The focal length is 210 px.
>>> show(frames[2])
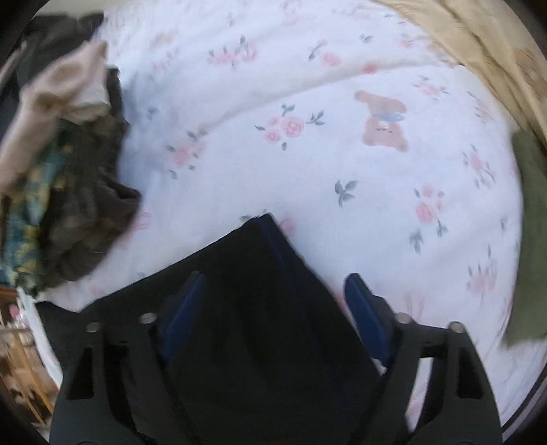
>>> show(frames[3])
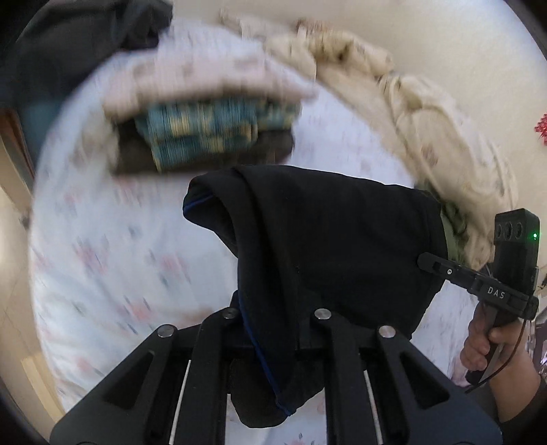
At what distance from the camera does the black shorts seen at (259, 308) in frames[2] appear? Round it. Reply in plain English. The black shorts seen at (259, 308) in frames[2] is at a depth of 13 centimetres.
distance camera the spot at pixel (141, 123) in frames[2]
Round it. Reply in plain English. The camera sees the spot at pixel (141, 123) in frames[2] at a depth of 17 centimetres.
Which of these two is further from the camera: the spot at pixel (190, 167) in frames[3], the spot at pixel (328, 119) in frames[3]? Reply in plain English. Ranking the spot at pixel (190, 167) in frames[3] and the spot at pixel (328, 119) in frames[3] by depth, the farther comes out as the spot at pixel (328, 119) in frames[3].
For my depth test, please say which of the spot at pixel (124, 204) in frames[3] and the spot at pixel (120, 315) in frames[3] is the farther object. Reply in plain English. Measured from the camera, the farther of the spot at pixel (124, 204) in frames[3] and the spot at pixel (120, 315) in frames[3] is the spot at pixel (124, 204) in frames[3].
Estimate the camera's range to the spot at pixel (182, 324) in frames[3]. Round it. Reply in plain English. The distance from the camera to the spot at pixel (182, 324) in frames[3] is 19 centimetres.
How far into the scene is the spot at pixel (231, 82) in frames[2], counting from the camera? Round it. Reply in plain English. Measured from the camera, the spot at pixel (231, 82) in frames[2] is 17 centimetres away.
